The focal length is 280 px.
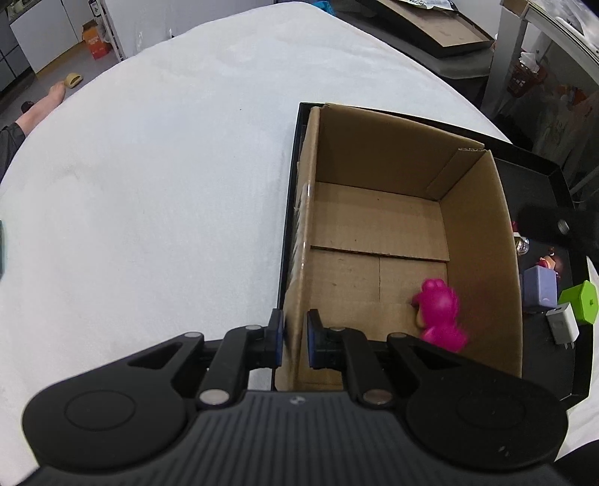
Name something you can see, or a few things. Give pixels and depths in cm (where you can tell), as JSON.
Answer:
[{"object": "cardboard box", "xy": [378, 161], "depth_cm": 21.6}, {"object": "green block", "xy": [580, 306]}, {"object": "pink figurine", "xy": [440, 313], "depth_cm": 19.0}, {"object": "white charger", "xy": [561, 325]}, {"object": "lilac block", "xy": [539, 286]}]

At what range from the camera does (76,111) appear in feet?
1.093

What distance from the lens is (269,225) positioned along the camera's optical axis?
0.825ft

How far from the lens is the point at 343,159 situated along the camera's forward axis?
0.723 ft

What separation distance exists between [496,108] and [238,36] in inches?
24.34

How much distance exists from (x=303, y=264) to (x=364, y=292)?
0.108 meters

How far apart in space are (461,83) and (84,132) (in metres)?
0.713

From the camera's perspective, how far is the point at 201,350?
88 millimetres

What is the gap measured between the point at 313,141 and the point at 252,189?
0.120 m

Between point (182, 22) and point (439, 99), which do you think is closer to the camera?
point (439, 99)

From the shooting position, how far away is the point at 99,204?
0.260m

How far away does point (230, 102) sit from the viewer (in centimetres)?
31.8

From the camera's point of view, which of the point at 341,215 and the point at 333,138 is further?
the point at 341,215

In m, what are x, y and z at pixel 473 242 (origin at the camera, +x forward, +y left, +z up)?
(0.197, -0.146, 0.005)

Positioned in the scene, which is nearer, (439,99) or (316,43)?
(439,99)

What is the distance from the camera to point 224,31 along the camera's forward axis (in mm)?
406

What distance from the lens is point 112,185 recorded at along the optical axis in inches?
10.61

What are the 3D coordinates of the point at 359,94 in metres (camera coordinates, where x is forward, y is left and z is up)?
(0.327, -0.086, 0.208)
